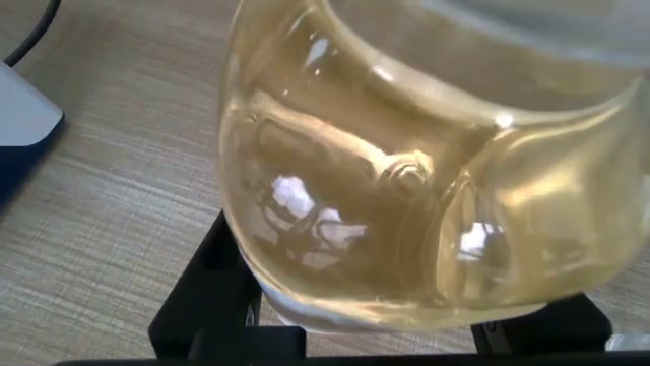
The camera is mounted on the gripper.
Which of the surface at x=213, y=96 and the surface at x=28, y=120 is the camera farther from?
That's the surface at x=213, y=96.
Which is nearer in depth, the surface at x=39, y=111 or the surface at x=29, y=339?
The surface at x=29, y=339, by the look of it.
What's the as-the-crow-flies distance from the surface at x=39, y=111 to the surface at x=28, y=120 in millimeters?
I'd say 7mm.
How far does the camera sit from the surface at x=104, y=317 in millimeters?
It's 164mm away.
